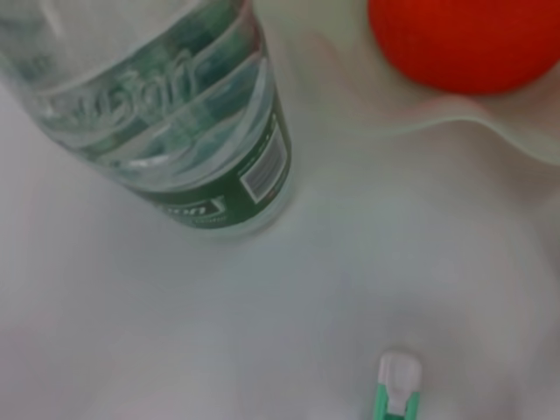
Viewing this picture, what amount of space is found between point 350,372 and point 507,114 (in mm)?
122

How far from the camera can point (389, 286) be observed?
8.25 inches

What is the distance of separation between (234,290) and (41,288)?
0.08 m

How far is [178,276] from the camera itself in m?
0.22

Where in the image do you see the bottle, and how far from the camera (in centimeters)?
[185,115], 11.7 centimeters

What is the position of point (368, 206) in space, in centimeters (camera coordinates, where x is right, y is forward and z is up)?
(3.4, 21.7, 0.2)

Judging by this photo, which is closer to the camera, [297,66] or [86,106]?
[86,106]

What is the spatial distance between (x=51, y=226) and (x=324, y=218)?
0.383 ft

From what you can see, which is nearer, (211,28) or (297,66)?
(211,28)

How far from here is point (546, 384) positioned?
0.644 feet

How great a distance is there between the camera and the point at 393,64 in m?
0.22

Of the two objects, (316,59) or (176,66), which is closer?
(176,66)

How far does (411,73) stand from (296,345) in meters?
0.12

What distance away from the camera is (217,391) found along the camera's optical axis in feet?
0.68

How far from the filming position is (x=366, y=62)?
8.94 inches

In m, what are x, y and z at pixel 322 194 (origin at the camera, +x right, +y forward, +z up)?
(0.015, 0.220, 0.007)

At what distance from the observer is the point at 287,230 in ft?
0.72

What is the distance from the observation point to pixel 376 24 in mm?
209
